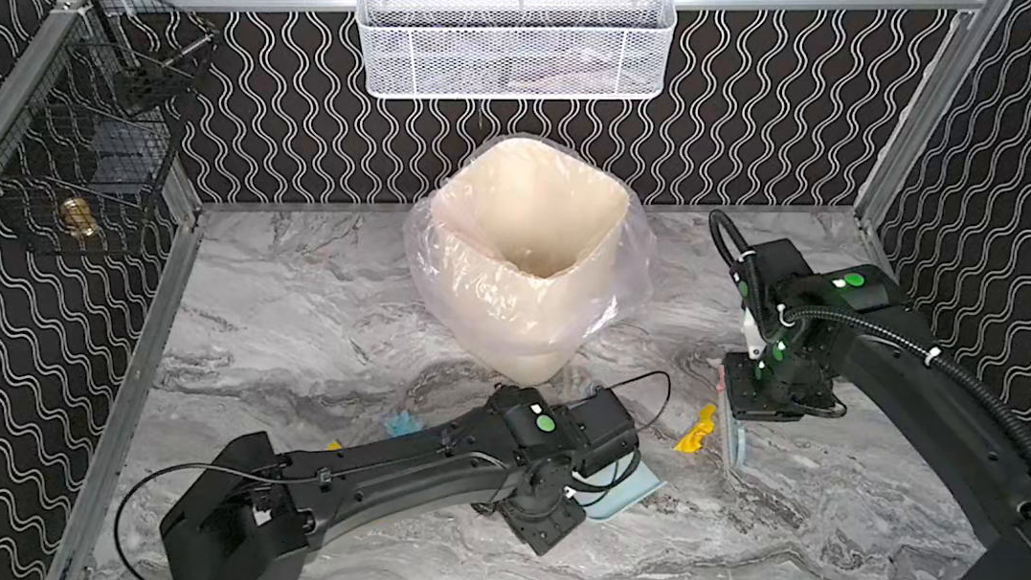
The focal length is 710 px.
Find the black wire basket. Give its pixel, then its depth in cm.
(83, 147), 94.1 cm
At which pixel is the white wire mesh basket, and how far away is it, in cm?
(498, 38), 104.4 cm
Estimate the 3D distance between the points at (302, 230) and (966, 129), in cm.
102.1
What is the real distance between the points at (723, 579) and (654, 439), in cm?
19.0
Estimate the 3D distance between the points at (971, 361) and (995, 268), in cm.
13.0
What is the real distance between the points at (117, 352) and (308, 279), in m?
0.292
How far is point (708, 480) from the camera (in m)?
0.927
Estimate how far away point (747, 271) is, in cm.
68.8
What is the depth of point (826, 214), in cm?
123.1
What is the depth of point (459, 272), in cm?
82.9
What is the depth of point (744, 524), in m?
0.886
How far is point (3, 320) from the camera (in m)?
0.804
